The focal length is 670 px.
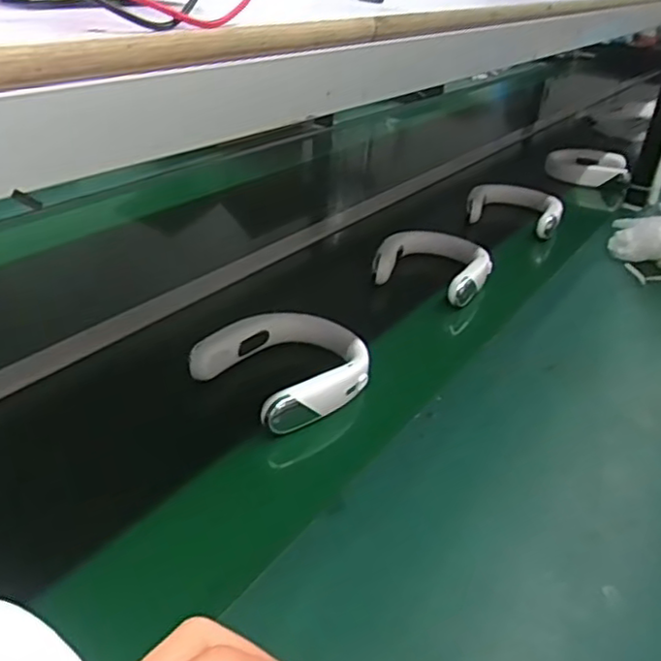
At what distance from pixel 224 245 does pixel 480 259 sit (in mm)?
886

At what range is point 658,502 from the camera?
704 mm

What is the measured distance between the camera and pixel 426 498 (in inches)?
26.60

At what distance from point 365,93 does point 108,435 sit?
61.9 cm

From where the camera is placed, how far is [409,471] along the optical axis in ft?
2.367

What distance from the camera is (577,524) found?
658 mm

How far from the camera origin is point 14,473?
85.8cm

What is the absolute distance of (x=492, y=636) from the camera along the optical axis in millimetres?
558

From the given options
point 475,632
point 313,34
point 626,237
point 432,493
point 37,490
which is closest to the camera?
point 313,34

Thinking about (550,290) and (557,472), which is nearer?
(557,472)

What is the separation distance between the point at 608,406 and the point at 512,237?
2.106ft

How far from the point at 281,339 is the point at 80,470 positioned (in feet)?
1.021

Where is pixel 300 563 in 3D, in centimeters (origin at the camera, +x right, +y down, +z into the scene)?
(-2.6, 20.5, 59.1)

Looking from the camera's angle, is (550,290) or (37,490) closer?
(37,490)

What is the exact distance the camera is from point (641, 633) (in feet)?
1.879

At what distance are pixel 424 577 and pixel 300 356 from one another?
0.397 m

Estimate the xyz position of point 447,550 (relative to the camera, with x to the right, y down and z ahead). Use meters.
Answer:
(0.108, 0.202, 0.619)

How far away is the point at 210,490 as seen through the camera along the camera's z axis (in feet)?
2.456

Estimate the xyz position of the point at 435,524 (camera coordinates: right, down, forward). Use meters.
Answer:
(0.100, 0.185, 0.640)

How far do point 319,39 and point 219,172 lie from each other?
138.5 cm

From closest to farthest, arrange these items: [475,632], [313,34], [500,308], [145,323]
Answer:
[313,34] → [475,632] → [145,323] → [500,308]

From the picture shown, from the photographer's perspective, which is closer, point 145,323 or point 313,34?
point 313,34

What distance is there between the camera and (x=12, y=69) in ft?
0.832
